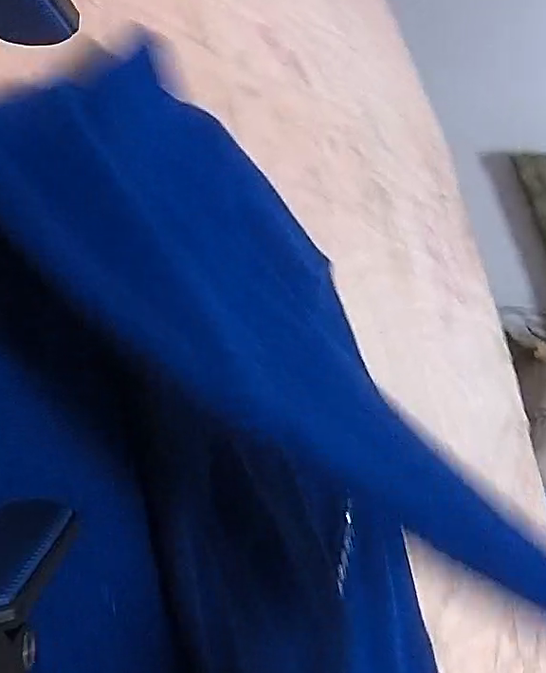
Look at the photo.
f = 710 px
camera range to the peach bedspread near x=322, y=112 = 0.431 m
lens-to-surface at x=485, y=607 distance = 0.451 m
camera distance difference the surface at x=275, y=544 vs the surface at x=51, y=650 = 0.091 m
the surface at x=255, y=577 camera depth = 0.245 m
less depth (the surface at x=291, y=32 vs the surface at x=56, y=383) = The surface at x=56, y=383
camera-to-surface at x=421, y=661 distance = 0.337 m
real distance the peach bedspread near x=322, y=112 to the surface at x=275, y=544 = 0.281 m
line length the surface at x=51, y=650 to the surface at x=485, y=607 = 0.366 m
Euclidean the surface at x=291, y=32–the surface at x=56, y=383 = 0.316 m
